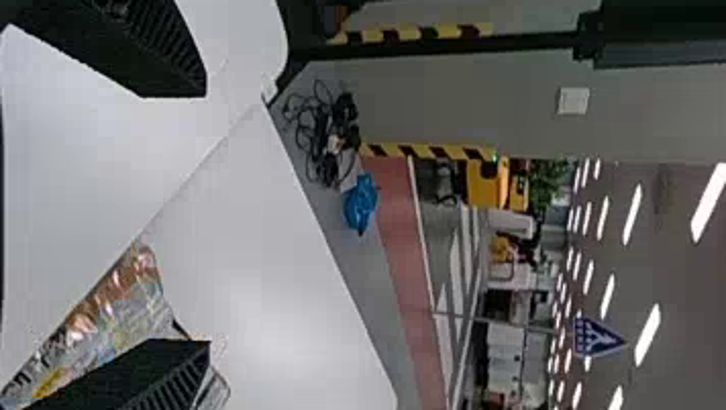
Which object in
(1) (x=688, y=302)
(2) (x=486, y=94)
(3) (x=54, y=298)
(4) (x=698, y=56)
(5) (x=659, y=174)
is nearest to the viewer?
(3) (x=54, y=298)

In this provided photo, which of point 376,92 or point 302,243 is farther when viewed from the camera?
point 376,92

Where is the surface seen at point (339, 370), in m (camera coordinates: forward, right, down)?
(0.874, -0.046, 0.330)

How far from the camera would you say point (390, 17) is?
2.298 meters

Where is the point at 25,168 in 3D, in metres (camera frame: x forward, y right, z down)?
(0.273, -0.205, -0.022)

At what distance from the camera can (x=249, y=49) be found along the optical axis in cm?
46.3

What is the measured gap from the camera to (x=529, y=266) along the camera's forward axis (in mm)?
9945

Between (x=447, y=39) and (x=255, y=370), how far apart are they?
1063 millimetres

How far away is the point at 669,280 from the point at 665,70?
4693mm

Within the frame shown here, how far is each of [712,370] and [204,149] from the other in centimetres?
549.2

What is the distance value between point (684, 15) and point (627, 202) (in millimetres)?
7412

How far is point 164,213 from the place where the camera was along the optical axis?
1.414ft

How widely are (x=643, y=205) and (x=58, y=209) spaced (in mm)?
7810

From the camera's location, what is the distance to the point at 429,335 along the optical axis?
202.76 inches

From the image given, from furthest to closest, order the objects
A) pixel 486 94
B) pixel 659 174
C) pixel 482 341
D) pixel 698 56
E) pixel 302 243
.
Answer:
pixel 482 341 → pixel 659 174 → pixel 486 94 → pixel 698 56 → pixel 302 243

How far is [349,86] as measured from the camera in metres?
2.400

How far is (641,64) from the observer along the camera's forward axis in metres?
1.284

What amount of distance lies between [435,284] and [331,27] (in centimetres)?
366.2

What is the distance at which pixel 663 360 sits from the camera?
17.182 ft

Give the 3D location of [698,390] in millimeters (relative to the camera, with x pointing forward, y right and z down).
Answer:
(4400, 3467, 1920)

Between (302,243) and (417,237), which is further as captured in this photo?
(417,237)

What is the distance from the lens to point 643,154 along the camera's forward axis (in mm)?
2074
